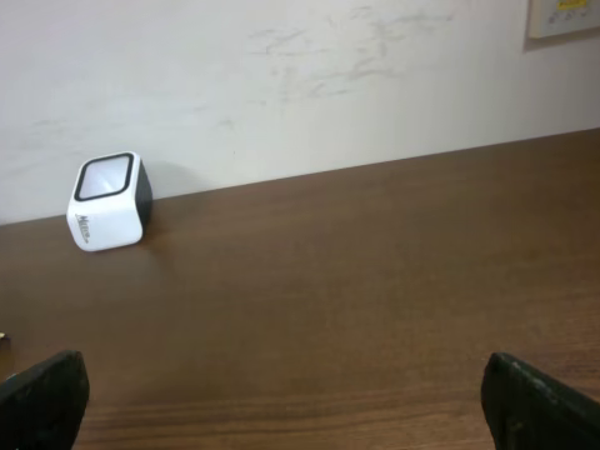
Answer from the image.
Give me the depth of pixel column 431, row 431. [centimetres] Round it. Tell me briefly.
Looking through the camera, pixel column 431, row 431 is about 25 cm away.
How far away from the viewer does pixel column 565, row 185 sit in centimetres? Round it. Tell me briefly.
The camera sees pixel column 565, row 185 at a depth of 49 cm.
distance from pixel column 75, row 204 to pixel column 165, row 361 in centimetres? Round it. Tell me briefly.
A string stretched from pixel column 75, row 204 to pixel column 165, row 361 would measure 28 cm.
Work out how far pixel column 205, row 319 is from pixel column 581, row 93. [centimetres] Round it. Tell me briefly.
Measured point to point, pixel column 205, row 319 and pixel column 581, row 93 are 61 cm apart.
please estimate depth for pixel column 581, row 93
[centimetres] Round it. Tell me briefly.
The distance from the camera to pixel column 581, row 93 is 60 cm.
